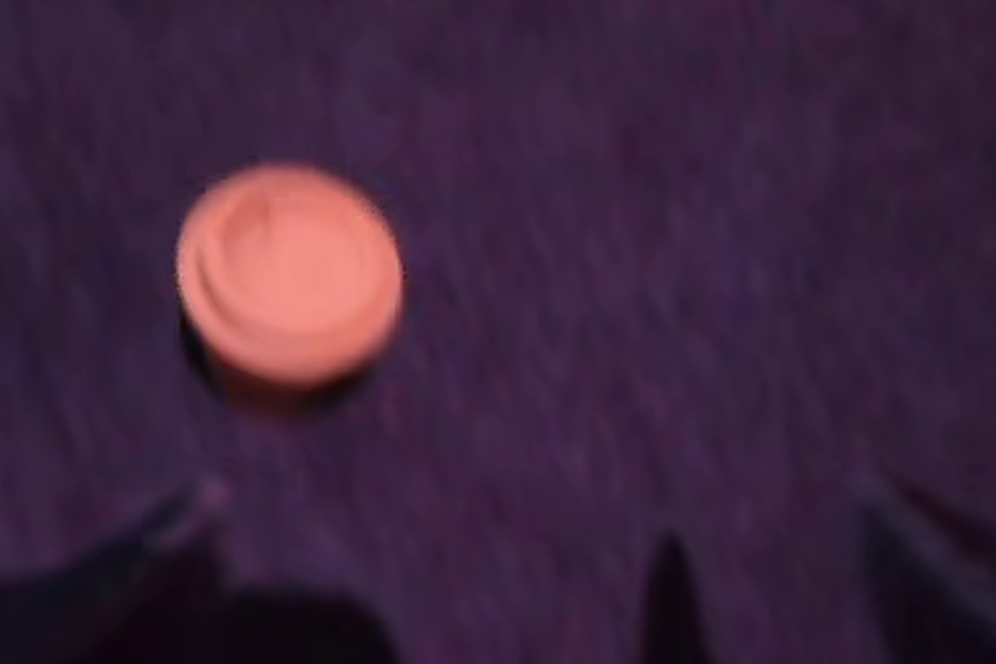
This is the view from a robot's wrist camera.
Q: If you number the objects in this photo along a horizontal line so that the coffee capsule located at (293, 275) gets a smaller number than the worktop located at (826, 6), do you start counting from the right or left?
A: left
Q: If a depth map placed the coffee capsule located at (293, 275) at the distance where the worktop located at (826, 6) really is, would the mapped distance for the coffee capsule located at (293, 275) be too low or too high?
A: too high
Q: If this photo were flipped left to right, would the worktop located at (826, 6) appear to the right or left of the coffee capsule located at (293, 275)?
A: left
